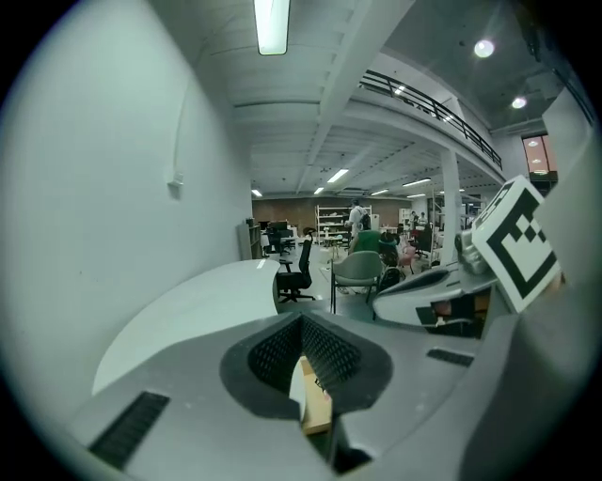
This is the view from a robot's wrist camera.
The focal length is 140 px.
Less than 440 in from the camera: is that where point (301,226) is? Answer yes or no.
yes
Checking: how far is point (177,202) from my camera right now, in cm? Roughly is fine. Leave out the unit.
64
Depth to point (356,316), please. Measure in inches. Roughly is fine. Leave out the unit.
56
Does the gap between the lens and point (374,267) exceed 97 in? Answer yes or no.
no
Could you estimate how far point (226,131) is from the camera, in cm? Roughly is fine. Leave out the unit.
121
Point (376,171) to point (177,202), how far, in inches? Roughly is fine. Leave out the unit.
180
